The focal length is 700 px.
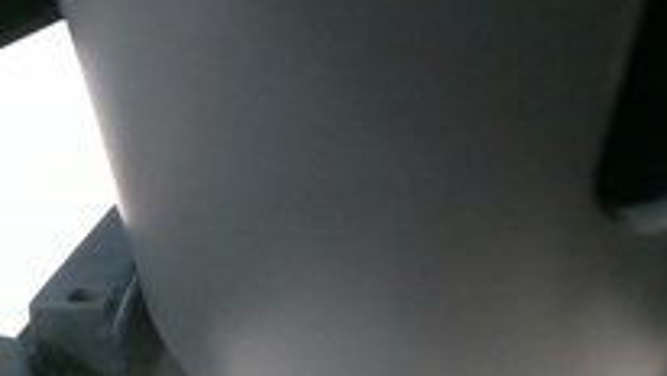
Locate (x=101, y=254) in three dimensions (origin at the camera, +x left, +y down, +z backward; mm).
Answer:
(27, 8, -84)

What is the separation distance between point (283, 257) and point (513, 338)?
1.8cm

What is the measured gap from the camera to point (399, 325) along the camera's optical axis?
5.2cm

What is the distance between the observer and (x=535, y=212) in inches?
1.75

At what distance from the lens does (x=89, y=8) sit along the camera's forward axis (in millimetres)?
47

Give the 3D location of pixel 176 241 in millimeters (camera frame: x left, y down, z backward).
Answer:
(13, 4, -57)

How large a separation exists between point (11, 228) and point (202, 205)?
357 mm

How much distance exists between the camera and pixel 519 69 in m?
0.038

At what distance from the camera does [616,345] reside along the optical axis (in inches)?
2.18

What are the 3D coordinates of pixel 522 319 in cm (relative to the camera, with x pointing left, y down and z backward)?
(-1.4, 1.0, -5.1)

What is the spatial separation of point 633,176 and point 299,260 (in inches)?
0.91

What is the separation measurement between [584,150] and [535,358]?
2.0 centimetres

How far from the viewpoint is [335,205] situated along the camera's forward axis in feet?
0.151

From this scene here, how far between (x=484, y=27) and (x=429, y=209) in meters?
0.013

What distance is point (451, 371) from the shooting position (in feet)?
0.181

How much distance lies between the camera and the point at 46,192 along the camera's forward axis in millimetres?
390

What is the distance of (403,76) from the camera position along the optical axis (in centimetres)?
3.9

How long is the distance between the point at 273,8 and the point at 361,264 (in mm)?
19
